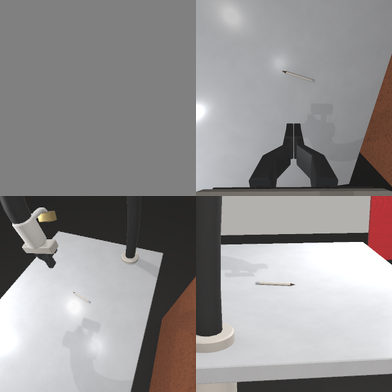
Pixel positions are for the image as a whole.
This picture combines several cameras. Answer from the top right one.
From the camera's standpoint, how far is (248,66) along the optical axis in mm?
293

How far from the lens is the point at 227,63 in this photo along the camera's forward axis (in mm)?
282

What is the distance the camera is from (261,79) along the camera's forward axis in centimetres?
30.9

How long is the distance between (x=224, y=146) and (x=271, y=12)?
40.1 centimetres

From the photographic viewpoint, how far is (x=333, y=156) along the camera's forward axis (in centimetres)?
45.5

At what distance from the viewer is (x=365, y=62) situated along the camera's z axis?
1.140 ft

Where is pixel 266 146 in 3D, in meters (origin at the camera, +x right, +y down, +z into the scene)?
(-0.094, 0.165, 0.383)

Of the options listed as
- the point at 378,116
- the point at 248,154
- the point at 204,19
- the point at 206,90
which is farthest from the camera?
the point at 378,116

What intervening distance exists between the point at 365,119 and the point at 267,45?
1.387 ft

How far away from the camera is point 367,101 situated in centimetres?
39.7

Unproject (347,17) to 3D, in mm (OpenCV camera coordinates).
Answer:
(142, -212, 297)

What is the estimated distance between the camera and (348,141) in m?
0.444

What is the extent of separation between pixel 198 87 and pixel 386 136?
0.811 meters

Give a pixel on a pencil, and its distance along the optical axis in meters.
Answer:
[298,76], 0.317 meters

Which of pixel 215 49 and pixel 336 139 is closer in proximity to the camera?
pixel 215 49

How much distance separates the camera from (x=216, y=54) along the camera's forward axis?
27.2 cm

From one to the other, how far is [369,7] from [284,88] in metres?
0.312

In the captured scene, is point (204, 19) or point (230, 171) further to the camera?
point (230, 171)
